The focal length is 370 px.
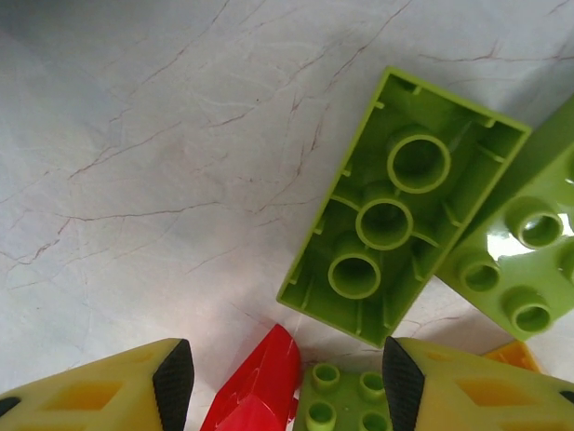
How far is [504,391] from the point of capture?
0.067 m

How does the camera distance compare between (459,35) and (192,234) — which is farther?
(192,234)

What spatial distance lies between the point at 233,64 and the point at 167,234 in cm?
6.0

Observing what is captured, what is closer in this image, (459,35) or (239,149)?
(459,35)

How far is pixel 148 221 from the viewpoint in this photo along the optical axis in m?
0.125

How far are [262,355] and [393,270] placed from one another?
0.052 meters

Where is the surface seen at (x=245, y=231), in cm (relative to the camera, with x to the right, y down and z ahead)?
(-1.4, 0.5, 11.9)

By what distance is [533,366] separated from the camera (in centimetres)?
11.0

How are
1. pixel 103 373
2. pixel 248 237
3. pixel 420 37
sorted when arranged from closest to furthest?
pixel 103 373
pixel 420 37
pixel 248 237

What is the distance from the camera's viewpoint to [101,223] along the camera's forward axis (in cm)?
13.0

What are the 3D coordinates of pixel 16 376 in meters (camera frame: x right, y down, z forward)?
(-0.131, 0.078, 0.173)

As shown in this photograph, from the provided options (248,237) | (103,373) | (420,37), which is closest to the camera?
(103,373)

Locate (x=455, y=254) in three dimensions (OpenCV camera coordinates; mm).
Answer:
(41, 9, 88)

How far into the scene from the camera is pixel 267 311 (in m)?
0.129

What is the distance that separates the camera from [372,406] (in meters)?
0.114

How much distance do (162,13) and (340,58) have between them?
2.00 inches

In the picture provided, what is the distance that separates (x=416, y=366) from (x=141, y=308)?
107mm

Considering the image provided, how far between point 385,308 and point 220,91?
0.076 metres

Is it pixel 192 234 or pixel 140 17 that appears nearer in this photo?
pixel 140 17

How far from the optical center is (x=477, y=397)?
70 millimetres

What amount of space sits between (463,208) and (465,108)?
0.022 metres

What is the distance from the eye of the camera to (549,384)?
0.064 metres

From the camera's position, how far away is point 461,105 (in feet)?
0.247
